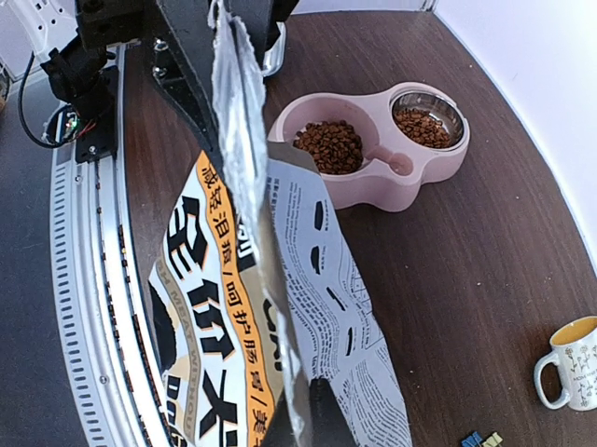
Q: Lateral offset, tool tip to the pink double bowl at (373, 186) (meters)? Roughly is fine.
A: Right by 0.08m.
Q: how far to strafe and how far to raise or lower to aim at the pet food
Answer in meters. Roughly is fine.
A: Right by 0.03m, up by 0.02m.
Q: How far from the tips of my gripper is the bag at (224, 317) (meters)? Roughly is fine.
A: 0.05m.
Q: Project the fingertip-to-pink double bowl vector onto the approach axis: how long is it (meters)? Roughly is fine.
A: 0.30m.
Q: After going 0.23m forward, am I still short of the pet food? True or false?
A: True.
